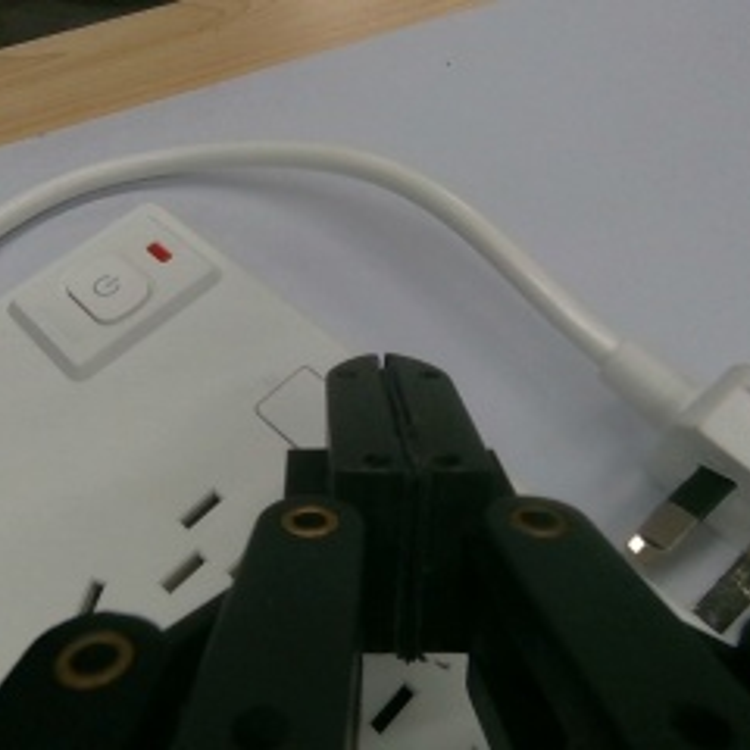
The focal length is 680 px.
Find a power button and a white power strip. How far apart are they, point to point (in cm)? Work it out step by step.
Power button: pixel (104, 285), depth ≈ 14.3 cm
White power strip: pixel (57, 457), depth ≈ 12.5 cm
Offset in the image plane ≈ 3.4 cm
Depth offset = 14.3 − 12.5 = 1.8 cm
Straight-line distance = √(offset in the image plane² + depth offset²) = √(3.4² + 1.8²) = 3.8 cm
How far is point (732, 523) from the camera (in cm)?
12.2
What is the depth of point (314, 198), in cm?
19.4
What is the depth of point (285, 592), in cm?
6.1
